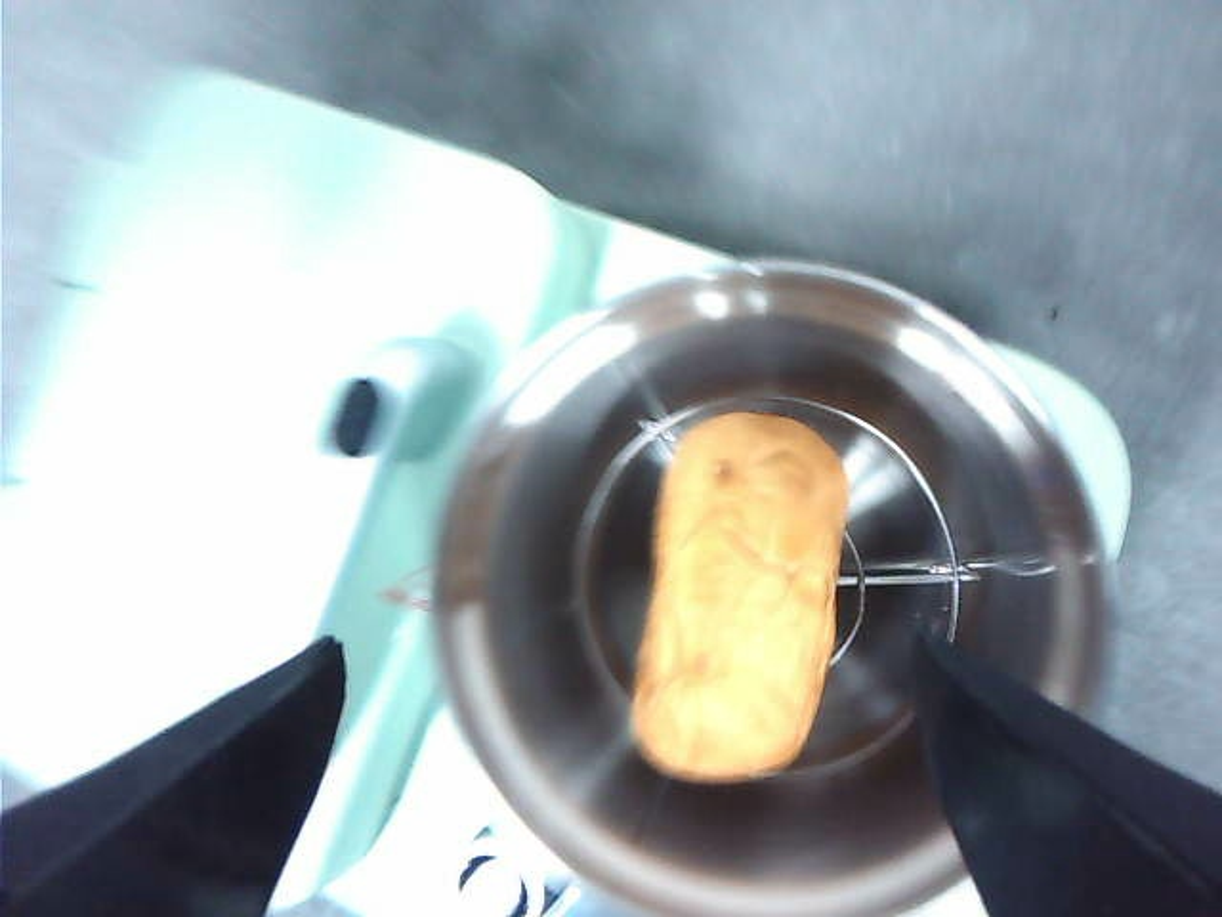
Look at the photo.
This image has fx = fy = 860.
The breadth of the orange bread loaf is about four centimetres.
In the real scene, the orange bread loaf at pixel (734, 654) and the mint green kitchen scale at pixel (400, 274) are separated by sixteen centimetres, point to point.
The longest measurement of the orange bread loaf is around nine centimetres.
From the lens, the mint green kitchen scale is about twenty-seven centimetres away.
